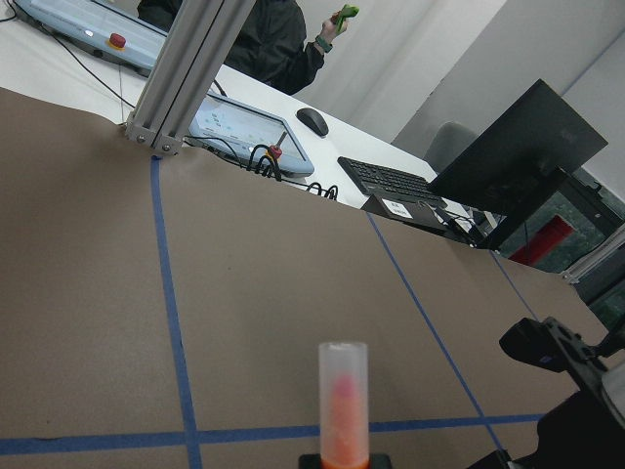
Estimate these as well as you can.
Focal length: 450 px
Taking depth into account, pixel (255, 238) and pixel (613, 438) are 40.4 centimetres apart.
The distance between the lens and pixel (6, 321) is 32.4 centimetres.
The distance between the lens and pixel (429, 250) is 86.7 centimetres.
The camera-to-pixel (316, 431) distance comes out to 41.1 centimetres.
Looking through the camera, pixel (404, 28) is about 246.3 centimetres away.
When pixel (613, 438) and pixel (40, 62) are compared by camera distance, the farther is pixel (40, 62).
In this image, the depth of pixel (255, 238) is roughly 56.8 centimetres.
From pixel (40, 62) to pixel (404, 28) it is 211.9 centimetres.
